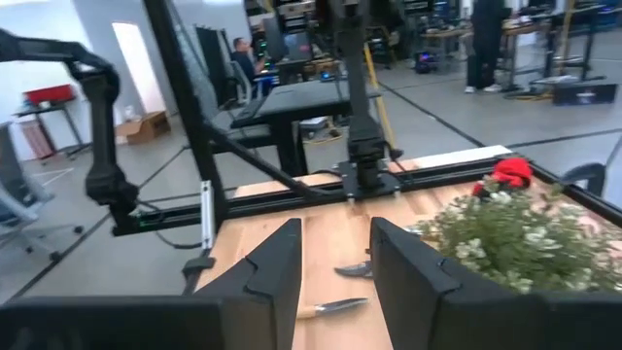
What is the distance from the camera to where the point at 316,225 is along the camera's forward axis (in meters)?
0.674

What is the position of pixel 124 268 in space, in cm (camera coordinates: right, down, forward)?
(-125.6, 62.7, 214.1)

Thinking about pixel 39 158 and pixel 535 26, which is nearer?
pixel 535 26

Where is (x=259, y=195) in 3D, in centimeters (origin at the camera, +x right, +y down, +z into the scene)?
(-12.6, 4.8, 80.7)

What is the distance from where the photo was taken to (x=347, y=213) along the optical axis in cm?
69.4

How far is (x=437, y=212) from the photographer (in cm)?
64.0

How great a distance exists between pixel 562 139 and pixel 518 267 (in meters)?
3.420

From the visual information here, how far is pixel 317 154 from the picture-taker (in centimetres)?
360.7

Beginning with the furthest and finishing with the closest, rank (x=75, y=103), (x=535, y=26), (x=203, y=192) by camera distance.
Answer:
(x=75, y=103)
(x=535, y=26)
(x=203, y=192)

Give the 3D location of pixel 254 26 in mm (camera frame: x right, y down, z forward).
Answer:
(-886, -2460, 5129)

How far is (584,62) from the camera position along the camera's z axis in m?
3.806

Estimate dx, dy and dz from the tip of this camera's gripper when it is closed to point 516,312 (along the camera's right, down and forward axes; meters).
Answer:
(0.018, 0.000, -0.066)

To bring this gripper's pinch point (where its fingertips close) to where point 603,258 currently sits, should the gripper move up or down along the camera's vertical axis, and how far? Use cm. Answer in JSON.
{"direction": "down", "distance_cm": 4.2}

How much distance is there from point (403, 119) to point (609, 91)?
2.157m

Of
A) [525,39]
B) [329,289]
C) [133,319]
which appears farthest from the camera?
[525,39]

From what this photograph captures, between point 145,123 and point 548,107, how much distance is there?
5.901 m

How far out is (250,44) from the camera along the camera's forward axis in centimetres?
510.4

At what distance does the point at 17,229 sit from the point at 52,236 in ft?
1.585

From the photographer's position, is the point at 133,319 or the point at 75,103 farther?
the point at 75,103

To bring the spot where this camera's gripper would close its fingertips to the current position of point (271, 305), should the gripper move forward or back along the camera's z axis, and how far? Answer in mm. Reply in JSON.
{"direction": "back", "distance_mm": 53}

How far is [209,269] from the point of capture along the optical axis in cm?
59.7

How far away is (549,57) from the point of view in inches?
159.80

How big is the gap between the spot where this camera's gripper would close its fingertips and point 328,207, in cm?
62.8

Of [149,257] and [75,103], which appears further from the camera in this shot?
[75,103]

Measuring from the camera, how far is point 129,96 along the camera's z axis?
5547 mm

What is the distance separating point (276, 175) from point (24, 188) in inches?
106.37

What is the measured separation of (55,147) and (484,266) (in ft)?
22.191
